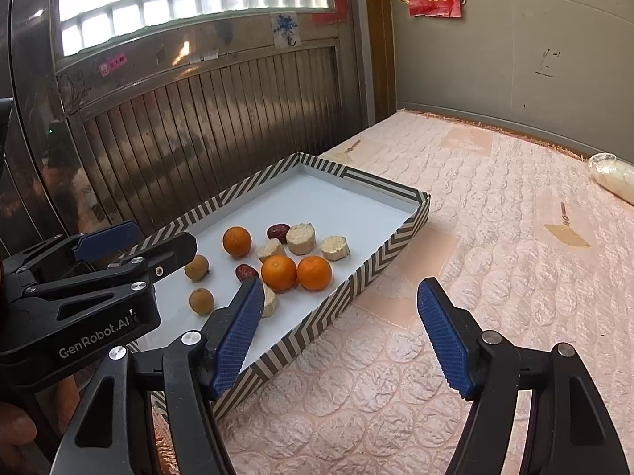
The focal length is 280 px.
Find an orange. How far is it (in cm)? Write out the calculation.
Position in the image: (313, 268)
Opposite edges: (314, 255), (314, 290)
Apparent size = 290 - 255 = 35 px
Actual size ≈ 3.1 cm
Distance = focal length * actual size / apparent size = 280 * 3.1 / 35 = 24.8 cm
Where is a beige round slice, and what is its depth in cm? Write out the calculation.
Position in the image: (301, 236)
Opposite edges: (286, 239), (314, 239)
Apparent size = 314 - 286 = 28 px
Actual size ≈ 3.0 cm
Distance = focal length * actual size / apparent size = 280 * 3.0 / 28 = 30.0 cm
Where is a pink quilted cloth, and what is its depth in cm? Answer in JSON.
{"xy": [526, 244], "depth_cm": 26.1}
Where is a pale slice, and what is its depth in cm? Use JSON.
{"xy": [271, 248], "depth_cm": 26.7}
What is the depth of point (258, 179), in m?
0.378
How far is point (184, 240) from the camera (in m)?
0.140
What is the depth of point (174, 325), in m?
0.217
